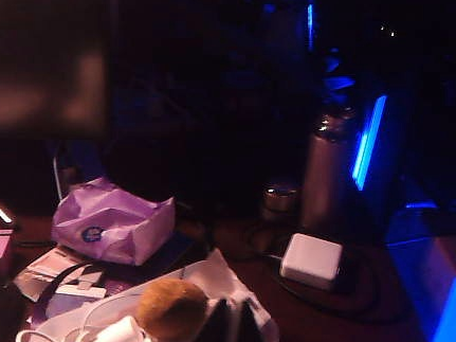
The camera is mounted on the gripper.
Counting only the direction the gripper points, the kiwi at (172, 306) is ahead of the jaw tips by 0.27 metres.
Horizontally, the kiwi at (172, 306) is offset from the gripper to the left.
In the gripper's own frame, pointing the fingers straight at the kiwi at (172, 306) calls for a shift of 0.10 metres left and 0.32 metres down.
